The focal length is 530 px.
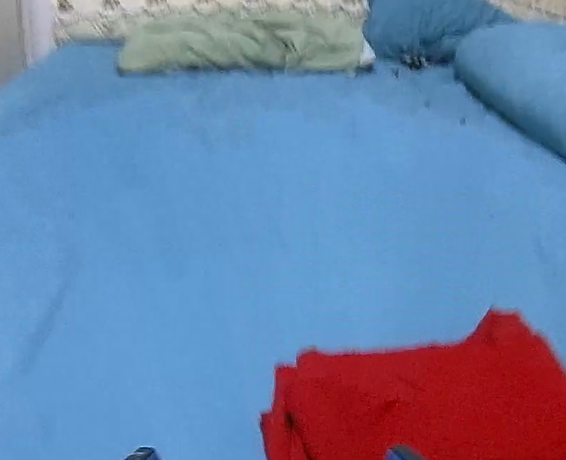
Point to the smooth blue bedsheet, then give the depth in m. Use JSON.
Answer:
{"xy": [152, 243], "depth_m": 0.509}

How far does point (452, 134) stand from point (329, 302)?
573 millimetres

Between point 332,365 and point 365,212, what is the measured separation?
0.975 feet

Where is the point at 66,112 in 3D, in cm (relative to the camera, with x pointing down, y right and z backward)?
(-24.1, -41.1, -94.0)

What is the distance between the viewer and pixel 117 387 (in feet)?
1.092

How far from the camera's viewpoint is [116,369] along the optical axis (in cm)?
35.0

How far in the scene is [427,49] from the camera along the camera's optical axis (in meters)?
1.452

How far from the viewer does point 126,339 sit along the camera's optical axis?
0.379 meters

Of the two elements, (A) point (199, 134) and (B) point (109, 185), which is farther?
(A) point (199, 134)

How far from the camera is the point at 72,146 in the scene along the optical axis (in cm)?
76.5

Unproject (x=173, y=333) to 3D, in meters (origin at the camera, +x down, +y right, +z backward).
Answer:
(0.077, -0.083, -0.387)

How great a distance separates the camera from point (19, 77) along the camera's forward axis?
1.208 meters

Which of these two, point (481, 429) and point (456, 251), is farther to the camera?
point (456, 251)

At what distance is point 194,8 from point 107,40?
0.297m

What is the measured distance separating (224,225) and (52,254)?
0.179 metres

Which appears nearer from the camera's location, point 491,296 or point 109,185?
point 491,296

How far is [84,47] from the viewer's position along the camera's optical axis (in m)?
1.489

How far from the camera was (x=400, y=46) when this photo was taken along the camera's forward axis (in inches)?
57.79
